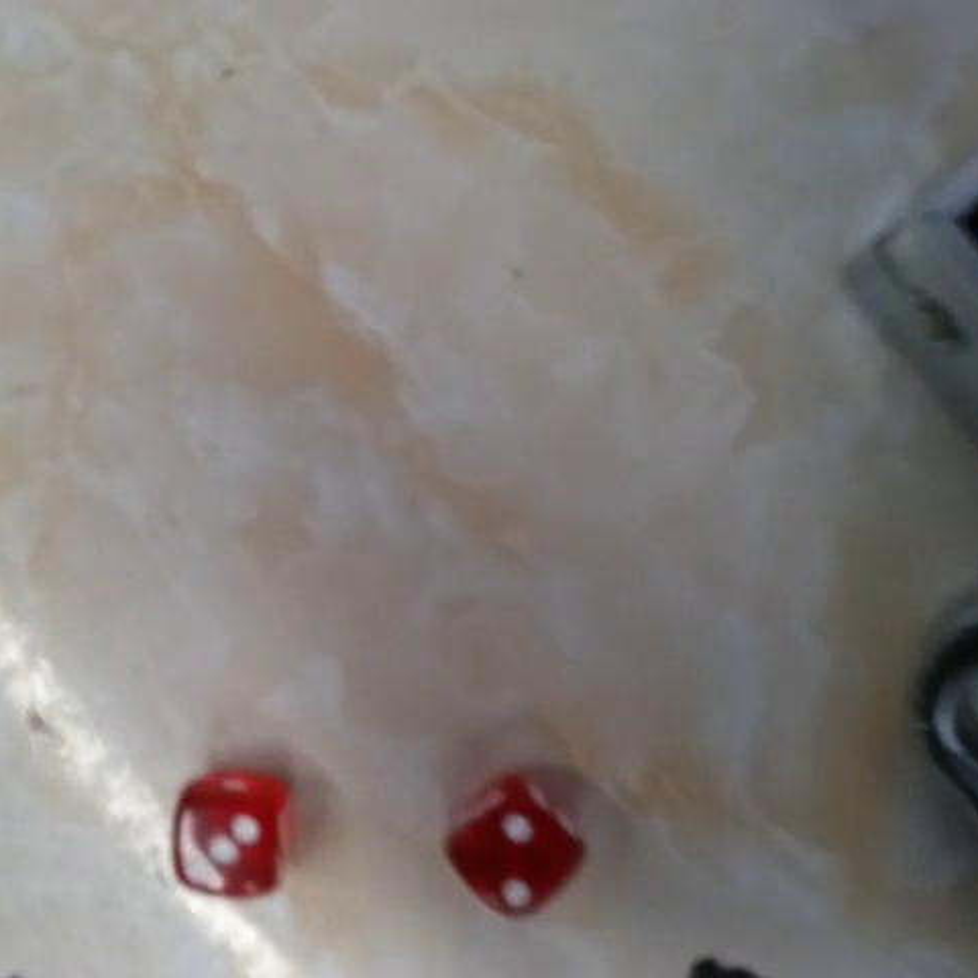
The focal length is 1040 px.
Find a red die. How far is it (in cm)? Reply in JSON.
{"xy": [235, 813], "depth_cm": 14.7}
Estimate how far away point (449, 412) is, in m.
0.16
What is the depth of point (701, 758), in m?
0.15
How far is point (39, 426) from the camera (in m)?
0.17
